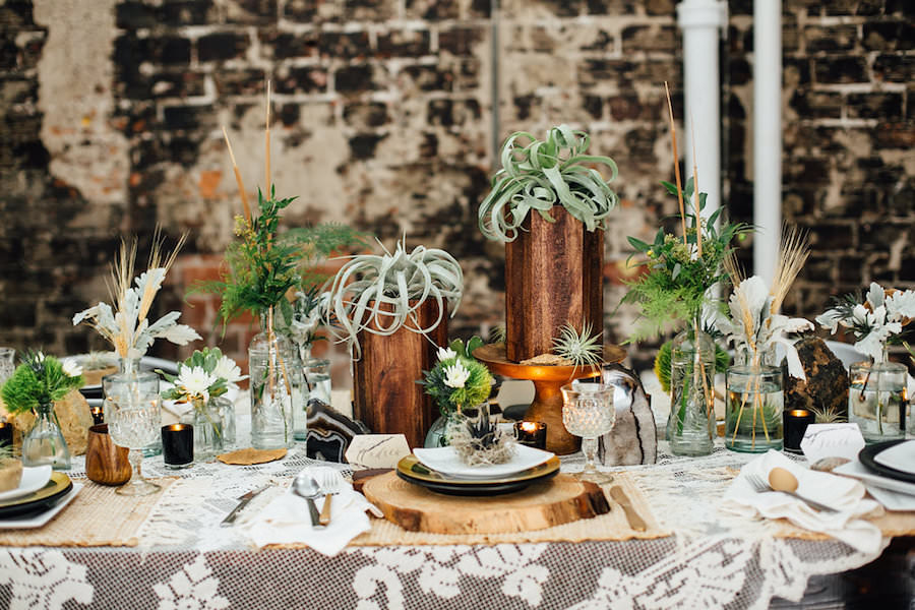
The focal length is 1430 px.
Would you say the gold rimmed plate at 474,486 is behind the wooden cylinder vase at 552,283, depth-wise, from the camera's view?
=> No.
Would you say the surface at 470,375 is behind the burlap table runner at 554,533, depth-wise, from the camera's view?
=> Yes.
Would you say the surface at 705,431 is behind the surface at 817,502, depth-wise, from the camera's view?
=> Yes.
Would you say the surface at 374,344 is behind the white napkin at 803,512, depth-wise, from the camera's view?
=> Yes.
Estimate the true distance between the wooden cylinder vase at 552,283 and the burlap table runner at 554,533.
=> 0.57 metres.
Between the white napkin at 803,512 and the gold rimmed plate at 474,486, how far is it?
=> 0.46 metres.
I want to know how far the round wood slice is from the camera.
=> 2.03 metres.
